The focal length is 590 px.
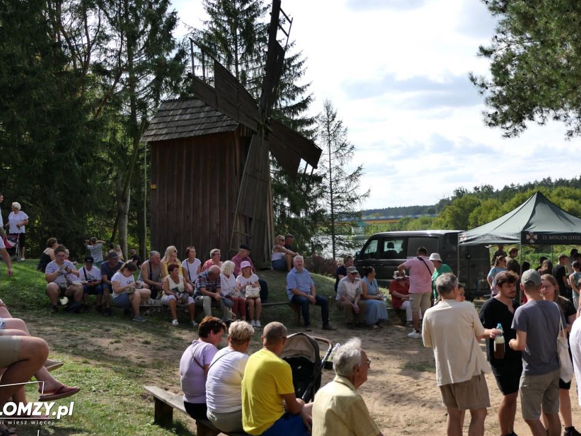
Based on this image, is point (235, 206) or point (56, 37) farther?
point (56, 37)

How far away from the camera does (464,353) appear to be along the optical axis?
5322 mm

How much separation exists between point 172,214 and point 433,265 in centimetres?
811

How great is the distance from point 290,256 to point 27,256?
41.7 ft

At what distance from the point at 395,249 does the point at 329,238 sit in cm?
2062

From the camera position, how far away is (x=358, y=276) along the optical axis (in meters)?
13.7

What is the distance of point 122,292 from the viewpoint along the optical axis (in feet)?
38.7

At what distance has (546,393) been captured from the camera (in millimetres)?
5481

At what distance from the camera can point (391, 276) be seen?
1701 cm

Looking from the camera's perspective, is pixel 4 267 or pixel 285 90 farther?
pixel 285 90

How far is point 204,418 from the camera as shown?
5580 millimetres

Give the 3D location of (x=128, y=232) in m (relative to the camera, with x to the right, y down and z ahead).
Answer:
(-8.23, 0.74, 29.93)

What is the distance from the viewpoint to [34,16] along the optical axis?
75.8ft

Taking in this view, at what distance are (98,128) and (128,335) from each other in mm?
15167

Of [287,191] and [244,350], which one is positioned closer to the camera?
[244,350]

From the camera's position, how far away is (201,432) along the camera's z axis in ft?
18.1

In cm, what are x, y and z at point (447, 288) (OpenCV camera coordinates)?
(143, 64, 539)

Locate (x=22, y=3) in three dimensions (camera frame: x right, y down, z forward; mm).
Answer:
(-10349, -8298, 22755)

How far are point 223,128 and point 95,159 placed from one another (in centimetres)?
956

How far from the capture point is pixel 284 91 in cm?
3142

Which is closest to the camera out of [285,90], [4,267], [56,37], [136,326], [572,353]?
[572,353]

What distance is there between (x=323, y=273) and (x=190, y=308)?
11789 mm

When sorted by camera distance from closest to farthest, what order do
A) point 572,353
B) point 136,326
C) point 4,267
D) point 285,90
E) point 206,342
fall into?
point 572,353 → point 206,342 → point 136,326 → point 4,267 → point 285,90
